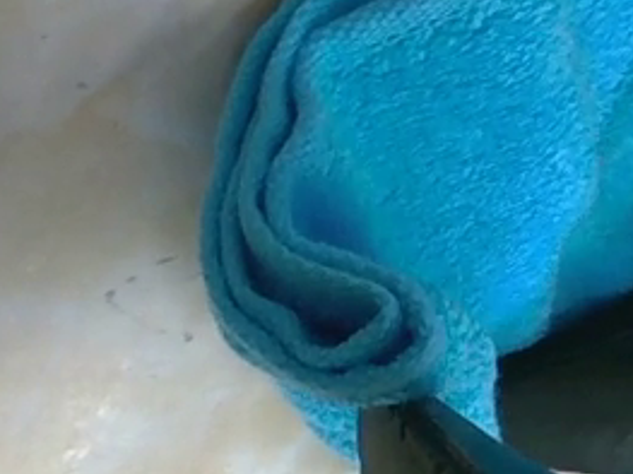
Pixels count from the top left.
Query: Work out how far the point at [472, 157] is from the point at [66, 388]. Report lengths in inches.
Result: approx. 2.9 in
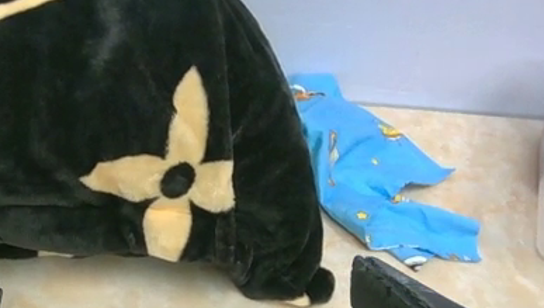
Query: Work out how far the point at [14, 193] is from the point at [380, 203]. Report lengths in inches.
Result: approx. 15.6 in
